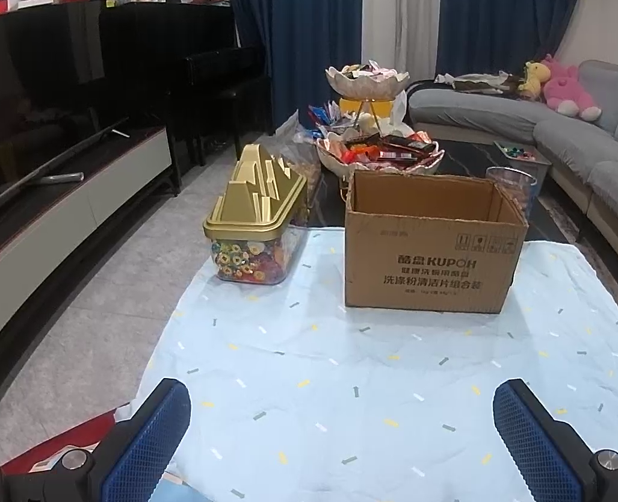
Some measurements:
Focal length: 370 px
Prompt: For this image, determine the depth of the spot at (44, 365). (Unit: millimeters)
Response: 961 mm.

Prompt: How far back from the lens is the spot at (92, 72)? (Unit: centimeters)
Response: Close to 148.0 cm.

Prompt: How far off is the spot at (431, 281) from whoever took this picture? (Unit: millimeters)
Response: Roughly 476 mm from the viewpoint.

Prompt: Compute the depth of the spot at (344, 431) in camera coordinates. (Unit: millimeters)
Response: Maybe 357 mm.

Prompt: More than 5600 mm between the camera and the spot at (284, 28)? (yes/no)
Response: no

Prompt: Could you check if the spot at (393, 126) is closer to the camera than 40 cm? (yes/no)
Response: no

